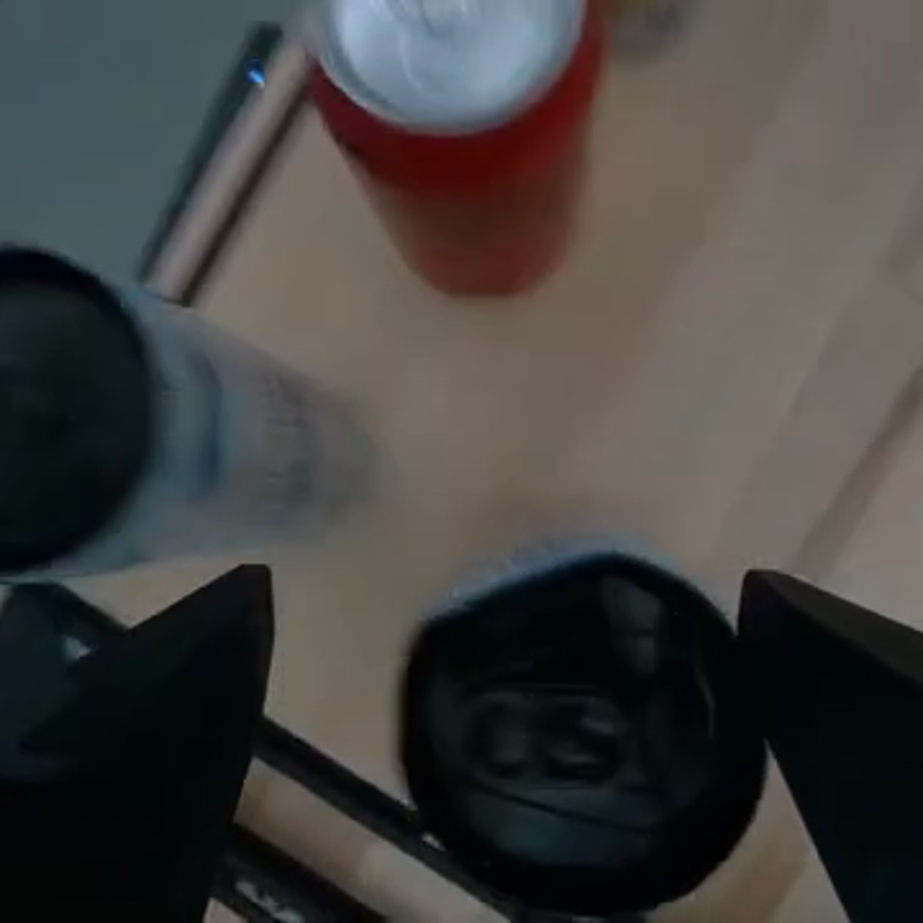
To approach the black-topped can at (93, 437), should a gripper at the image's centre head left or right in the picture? left
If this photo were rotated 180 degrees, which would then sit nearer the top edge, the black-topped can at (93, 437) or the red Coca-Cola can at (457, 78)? the black-topped can
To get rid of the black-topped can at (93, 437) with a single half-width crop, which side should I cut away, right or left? left
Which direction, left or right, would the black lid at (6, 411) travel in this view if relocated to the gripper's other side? right
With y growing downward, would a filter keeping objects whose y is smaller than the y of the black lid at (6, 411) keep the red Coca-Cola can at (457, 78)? yes
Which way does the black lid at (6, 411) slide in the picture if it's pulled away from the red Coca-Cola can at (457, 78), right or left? left
